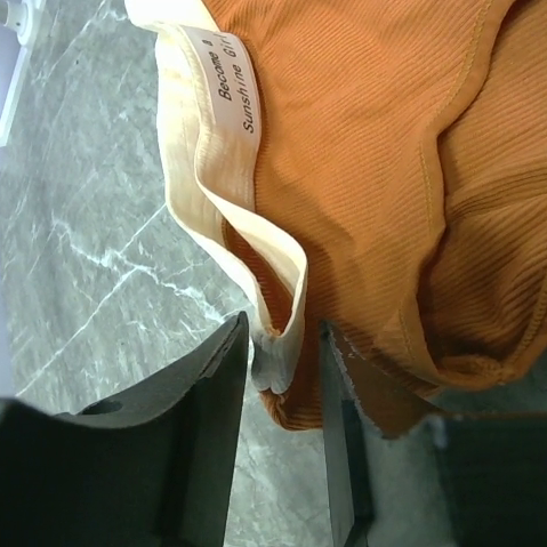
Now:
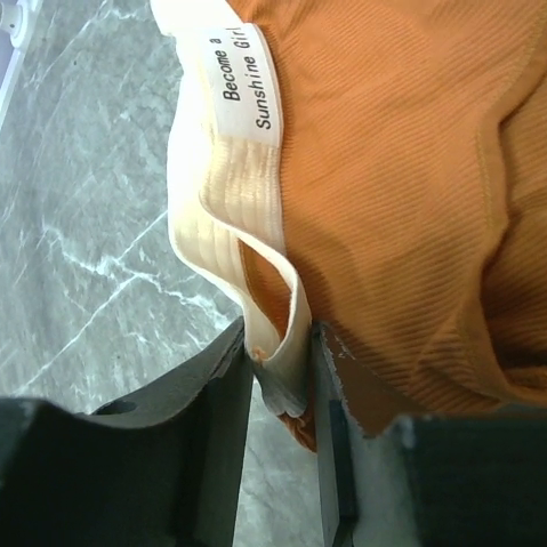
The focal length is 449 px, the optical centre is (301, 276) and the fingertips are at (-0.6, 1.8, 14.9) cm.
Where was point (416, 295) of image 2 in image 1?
[373, 291]
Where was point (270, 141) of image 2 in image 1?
[252, 144]
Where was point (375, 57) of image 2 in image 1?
[339, 70]
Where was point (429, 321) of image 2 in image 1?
[381, 315]
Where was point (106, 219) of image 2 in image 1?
[109, 215]
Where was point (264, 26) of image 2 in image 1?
[244, 37]
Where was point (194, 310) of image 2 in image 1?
[187, 300]
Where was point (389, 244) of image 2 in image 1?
[354, 245]
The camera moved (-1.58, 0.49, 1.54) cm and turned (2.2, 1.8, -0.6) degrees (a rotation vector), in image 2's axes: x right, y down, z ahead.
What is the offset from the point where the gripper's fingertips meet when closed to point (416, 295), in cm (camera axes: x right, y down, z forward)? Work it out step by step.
In image 1: (373, 291)
Lens distortion: small
With the camera's turn undone = (373, 291) rotated by (-2.2, -1.8, 0.6) degrees = (358, 309)
Parallax in x = 358 - 416 = -58 px
Pixels from centre = 358 - 301 = 57 px
Depth = (focal length * move right - pixels from centre * move ahead) / parallax = (449 * (-1.58) - 57 * 1.54) / (-58) = (-709.42 - 87.78) / (-58) = -797.2 / (-58) = 13.7 cm
Right of the camera = (x - centre x) * depth / focal length = (416 - 301) * 13.7 / 449 = 3.5 cm
Down from the camera = (y - centre y) * depth / focal length = (295 - 276) * 13.7 / 449 = 0.6 cm
From the fingertips = (right, down, depth) - fingertips = (3.5, 0.6, 13.7) - (-0.6, 1.8, 14.9) = (4.1, -1.2, -1.2) cm
Between the fingers? maybe
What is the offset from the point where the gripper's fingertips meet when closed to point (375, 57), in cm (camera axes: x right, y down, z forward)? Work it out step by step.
In image 1: (339, 70)
Lens distortion: small
With the camera's turn undone = (339, 70) rotated by (-2.2, -1.8, 0.6) degrees = (326, 91)
Parallax in x = 326 - 375 = -49 px
Pixels from centre = 326 - 301 = 25 px
Depth = (focal length * move right - pixels from centre * move ahead) / parallax = (449 * (-1.58) - 25 * 1.54) / (-49) = (-709.42 - 38.5) / (-49) = -747.92 / (-49) = 15.3 cm
Right of the camera ≈ 2.6 cm
Down from the camera ≈ -7.6 cm
From the fingertips = (right, down, depth) - fingertips = (2.6, -7.6, 15.3) - (-0.6, 1.8, 14.9) = (3.2, -9.4, 0.4) cm
Between the fingers? no
